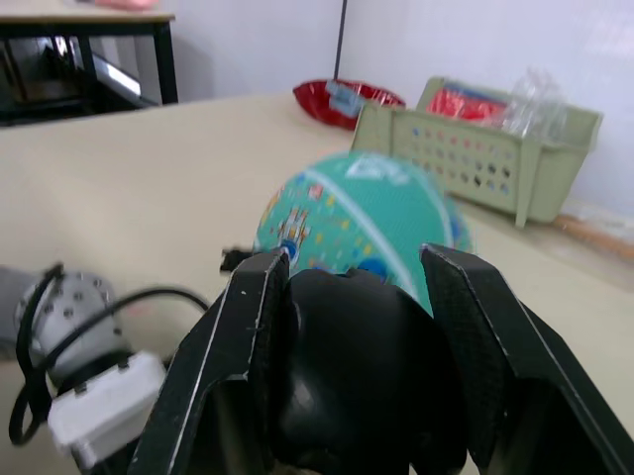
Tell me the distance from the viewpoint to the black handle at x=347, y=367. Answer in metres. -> 0.067 m
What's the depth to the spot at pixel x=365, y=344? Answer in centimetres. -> 7.0 cm
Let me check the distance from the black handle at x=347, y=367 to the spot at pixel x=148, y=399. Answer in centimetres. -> 15.5 cm
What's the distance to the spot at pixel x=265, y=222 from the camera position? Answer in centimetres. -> 28.3 cm
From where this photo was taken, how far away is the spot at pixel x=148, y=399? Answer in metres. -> 0.183 m
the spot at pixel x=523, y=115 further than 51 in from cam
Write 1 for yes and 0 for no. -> 0
